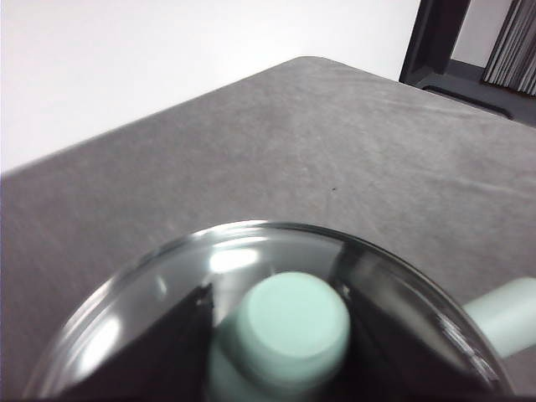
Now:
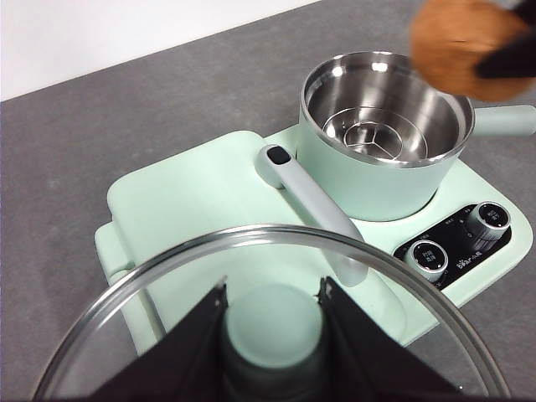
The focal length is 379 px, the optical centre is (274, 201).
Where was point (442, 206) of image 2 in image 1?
out of view
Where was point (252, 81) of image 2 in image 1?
[37, 263]
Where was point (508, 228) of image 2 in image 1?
out of view
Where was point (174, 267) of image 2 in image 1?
moved
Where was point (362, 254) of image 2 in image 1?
moved
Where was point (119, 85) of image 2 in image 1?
out of view
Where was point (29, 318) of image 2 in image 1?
out of view
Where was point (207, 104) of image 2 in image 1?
out of view
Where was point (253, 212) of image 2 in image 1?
out of view
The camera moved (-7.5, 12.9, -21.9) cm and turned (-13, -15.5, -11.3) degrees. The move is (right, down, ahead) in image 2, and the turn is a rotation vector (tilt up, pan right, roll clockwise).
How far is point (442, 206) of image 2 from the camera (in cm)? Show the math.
Same point in image 1: out of view, so can't triangulate
Depth by eye ~ 39.2 cm
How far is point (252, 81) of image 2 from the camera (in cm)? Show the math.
Same point in image 1: (37, 263)
Lens distortion: small
Corrected for the turn = (37, 263) rotated by (13, 15.5, 11.3) degrees = (163, 142)
Parallax in x = 163 - 252 = -89 px
Pixels from centre = 163 - 274 = -111 px
Depth = (focal length * move right - pixels from centre * move ahead) / parallax = (379 * (-7.5) - (-111) * (-21.9)) / (-89) = (-2842.5 - 2430.9) / (-89) = -5273.4 / (-89) = 59.3 cm
